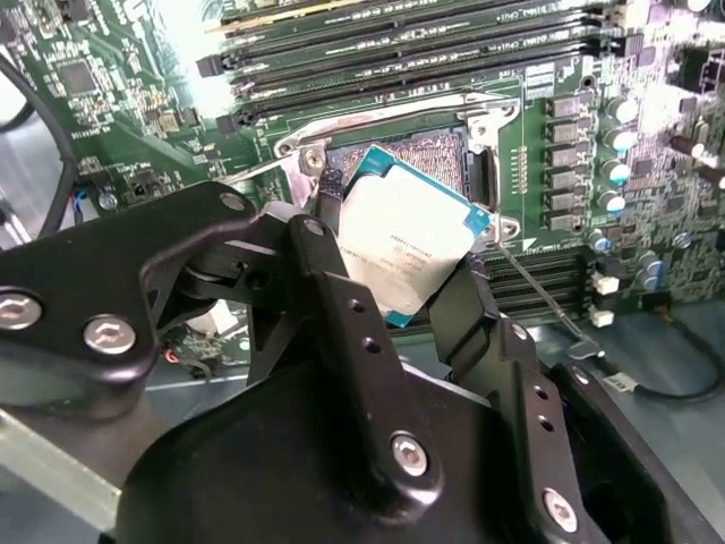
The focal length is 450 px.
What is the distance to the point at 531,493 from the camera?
6.7cm

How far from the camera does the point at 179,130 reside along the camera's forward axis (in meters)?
0.19

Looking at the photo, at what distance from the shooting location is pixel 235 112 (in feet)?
0.56

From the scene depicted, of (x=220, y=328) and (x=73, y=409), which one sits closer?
(x=73, y=409)

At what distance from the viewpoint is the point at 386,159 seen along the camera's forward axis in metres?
0.13

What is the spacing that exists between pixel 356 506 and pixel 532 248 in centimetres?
18.4

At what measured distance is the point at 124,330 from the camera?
6.3 centimetres

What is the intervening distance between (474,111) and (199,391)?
8.04 inches

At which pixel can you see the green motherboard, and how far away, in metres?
(113, 102), 0.183 metres

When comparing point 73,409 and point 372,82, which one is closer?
point 73,409

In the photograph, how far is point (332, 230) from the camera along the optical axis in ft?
0.38

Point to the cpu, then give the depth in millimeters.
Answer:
(403,240), 142 millimeters

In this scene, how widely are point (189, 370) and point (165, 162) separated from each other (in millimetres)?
125

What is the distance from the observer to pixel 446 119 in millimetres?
184

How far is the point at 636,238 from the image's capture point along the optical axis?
21.4cm

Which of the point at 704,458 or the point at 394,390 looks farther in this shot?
the point at 704,458

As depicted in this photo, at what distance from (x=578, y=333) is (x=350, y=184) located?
16.3cm

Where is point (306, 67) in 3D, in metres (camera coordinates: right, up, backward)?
(-0.021, 0.078, -0.172)

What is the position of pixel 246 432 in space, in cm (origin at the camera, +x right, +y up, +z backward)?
(-1.6, -2.2, -6.1)
